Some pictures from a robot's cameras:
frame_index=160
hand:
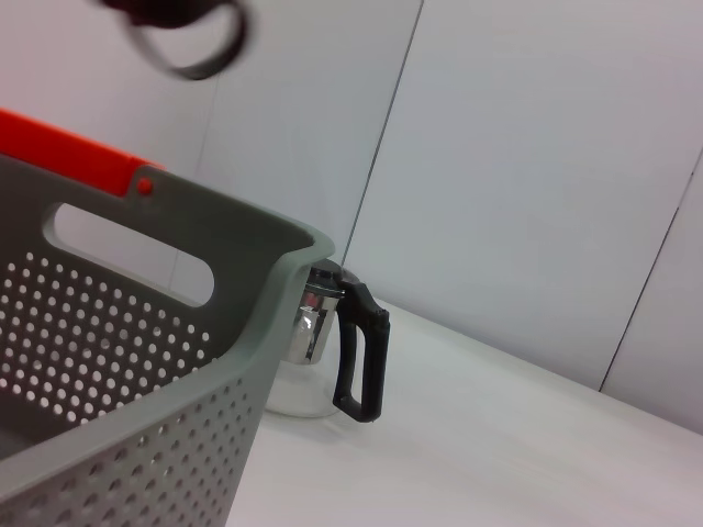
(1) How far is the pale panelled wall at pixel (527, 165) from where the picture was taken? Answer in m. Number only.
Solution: 0.875
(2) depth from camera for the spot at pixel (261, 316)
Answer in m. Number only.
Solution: 0.250
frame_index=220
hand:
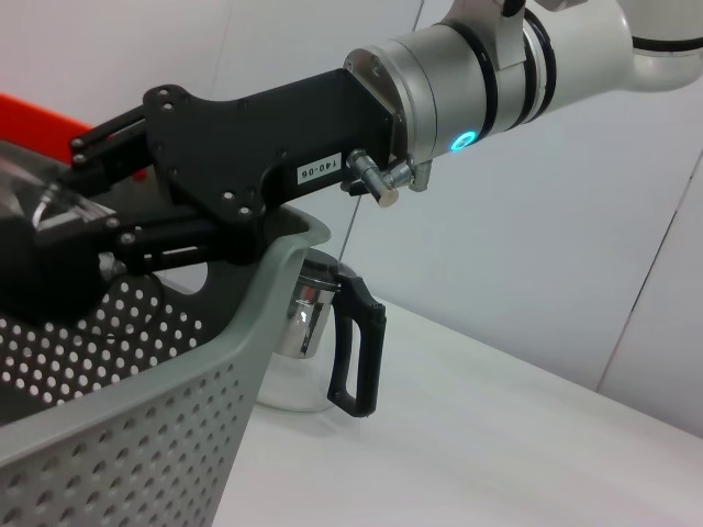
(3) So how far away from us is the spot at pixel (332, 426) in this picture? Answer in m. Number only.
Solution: 0.549
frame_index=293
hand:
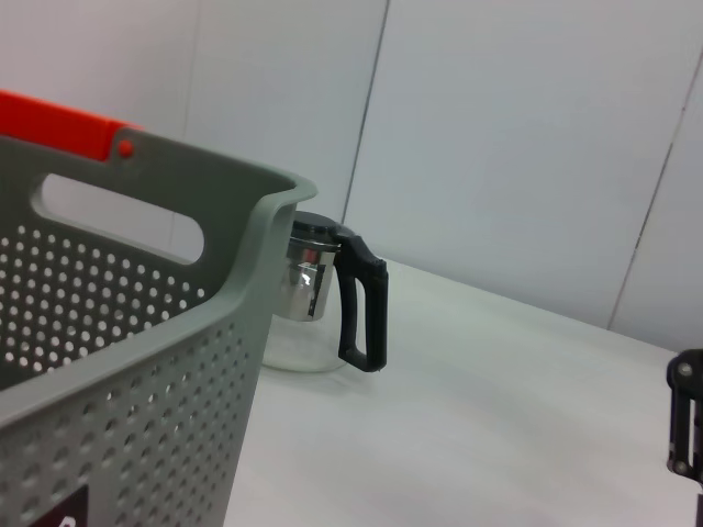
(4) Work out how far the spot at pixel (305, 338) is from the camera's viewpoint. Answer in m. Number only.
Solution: 0.565
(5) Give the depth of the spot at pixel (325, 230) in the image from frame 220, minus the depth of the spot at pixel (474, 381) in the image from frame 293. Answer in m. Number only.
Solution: -0.327
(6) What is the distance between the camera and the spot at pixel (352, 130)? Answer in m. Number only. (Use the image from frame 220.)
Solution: 0.284
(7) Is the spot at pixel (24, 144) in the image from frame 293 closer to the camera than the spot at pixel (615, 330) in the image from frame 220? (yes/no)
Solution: yes
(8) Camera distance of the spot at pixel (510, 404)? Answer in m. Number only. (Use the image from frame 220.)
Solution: 0.724
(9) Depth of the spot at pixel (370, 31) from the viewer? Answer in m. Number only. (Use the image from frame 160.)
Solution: 0.794
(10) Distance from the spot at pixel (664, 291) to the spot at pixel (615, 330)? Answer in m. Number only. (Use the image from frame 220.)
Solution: 0.077
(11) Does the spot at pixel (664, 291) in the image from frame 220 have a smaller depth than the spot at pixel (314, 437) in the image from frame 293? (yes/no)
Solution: no
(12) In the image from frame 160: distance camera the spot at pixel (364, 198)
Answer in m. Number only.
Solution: 0.964
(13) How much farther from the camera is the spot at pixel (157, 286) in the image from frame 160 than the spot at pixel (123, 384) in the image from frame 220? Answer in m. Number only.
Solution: 0.183
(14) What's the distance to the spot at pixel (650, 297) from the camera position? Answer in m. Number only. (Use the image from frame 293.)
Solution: 0.865
